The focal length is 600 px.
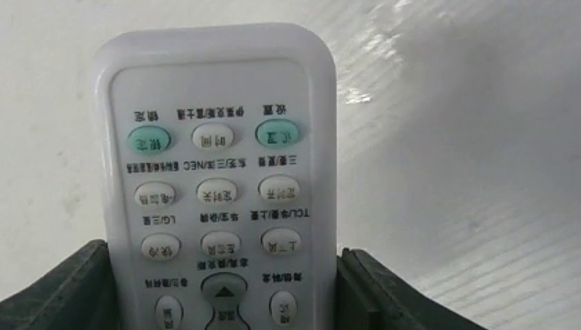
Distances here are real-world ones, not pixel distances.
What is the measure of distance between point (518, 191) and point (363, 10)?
82mm

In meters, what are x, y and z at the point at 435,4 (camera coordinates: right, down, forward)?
(0.048, -0.054, 0.208)

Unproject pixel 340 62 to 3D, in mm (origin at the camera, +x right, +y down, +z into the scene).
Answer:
(18, -38, 225)

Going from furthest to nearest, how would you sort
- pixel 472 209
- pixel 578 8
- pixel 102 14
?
1. pixel 102 14
2. pixel 472 209
3. pixel 578 8

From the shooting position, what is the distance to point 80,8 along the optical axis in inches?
10.53

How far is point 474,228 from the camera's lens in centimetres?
21.8

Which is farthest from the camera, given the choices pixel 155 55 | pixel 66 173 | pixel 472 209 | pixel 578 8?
pixel 66 173

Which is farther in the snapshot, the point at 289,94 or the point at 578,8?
the point at 578,8

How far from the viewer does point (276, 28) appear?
11.5 centimetres

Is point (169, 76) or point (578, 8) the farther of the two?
point (578, 8)

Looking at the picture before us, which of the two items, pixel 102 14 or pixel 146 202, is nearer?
pixel 146 202

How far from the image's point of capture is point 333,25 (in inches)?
8.78

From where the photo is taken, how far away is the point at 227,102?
0.12m

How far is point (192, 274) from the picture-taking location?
0.411ft

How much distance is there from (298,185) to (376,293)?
0.03 metres

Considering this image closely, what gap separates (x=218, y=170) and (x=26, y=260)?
0.799ft

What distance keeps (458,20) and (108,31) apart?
0.491 ft

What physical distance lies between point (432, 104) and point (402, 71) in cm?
1.6

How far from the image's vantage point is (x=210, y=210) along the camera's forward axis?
0.12 metres

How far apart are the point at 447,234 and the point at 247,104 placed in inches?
5.12

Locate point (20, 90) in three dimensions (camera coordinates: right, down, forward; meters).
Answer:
(-0.137, -0.038, 0.293)

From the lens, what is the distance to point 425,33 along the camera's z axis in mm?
211

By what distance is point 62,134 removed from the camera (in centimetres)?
28.7
